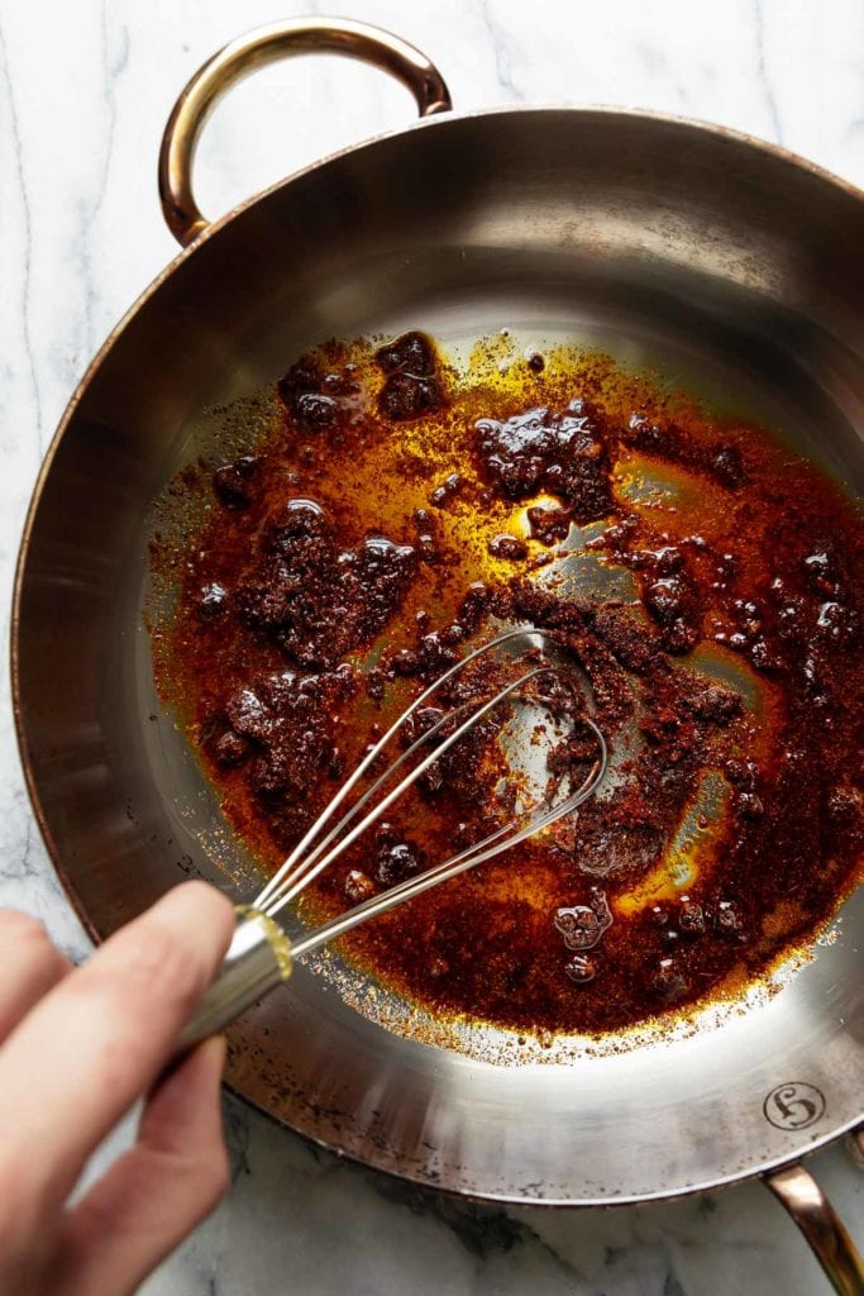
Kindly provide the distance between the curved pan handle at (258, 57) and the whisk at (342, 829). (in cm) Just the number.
20.1

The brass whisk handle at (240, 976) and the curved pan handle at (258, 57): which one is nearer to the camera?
brass whisk handle

